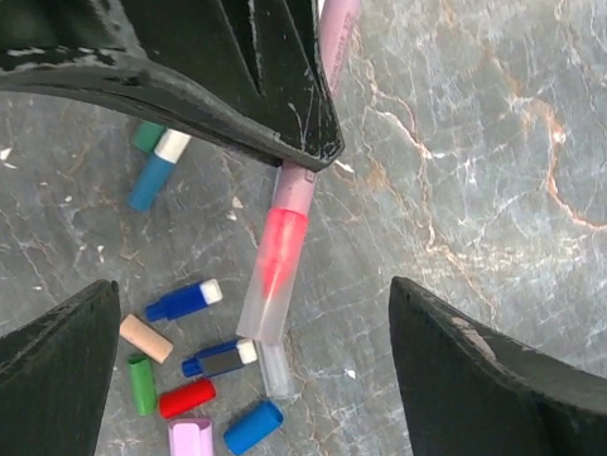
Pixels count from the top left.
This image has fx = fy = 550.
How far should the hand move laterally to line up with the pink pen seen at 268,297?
0.4 centimeters right.
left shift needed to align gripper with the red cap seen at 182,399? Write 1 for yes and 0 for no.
1
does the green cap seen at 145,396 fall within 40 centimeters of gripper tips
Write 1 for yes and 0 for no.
1
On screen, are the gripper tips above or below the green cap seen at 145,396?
Above.
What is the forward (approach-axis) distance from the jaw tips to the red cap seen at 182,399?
Approx. 3.4 centimeters.
